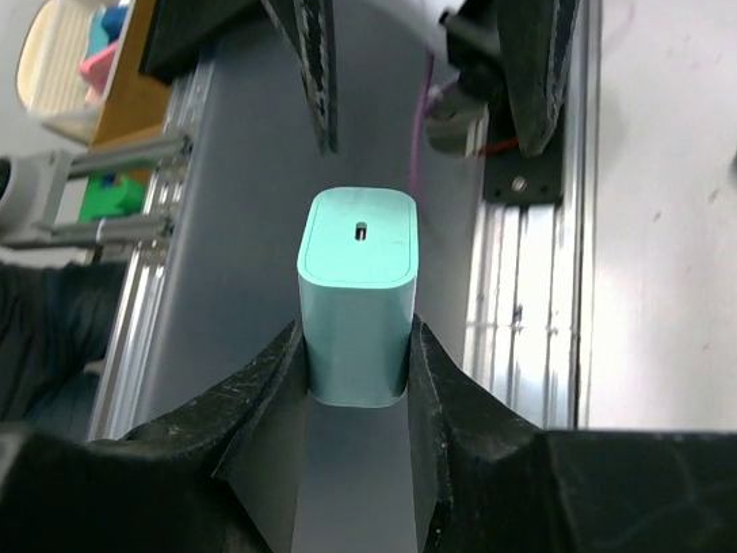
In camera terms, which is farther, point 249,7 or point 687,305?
point 249,7

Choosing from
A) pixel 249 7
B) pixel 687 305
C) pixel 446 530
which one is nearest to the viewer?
pixel 446 530

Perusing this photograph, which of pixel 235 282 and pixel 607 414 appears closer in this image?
pixel 607 414

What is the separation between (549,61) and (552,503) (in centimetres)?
11.7

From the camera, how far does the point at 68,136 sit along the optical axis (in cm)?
114.0

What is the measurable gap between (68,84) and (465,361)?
43.88 inches

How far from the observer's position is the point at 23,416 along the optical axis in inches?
37.98

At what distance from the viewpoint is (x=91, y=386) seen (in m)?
0.997

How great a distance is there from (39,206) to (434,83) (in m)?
0.641

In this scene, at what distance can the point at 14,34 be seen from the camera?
51.43 inches

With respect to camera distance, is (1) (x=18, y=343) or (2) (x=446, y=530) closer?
(2) (x=446, y=530)

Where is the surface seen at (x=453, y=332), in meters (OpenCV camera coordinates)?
(0.074, 0.049, 0.466)

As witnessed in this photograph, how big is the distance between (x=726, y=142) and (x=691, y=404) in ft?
0.652

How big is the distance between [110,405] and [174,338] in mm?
129

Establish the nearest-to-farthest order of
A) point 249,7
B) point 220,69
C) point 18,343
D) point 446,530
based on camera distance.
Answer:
1. point 446,530
2. point 249,7
3. point 220,69
4. point 18,343

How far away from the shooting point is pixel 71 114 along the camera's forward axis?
1085 millimetres

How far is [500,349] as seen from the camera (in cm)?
44.1

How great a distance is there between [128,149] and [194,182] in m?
0.153

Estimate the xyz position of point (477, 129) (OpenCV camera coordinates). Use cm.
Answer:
(10.4, -14.0, 50.0)

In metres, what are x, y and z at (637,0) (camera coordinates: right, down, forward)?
(0.239, -0.245, 0.458)

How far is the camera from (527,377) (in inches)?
16.71

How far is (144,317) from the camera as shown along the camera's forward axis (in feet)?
2.255

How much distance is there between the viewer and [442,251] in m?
0.491
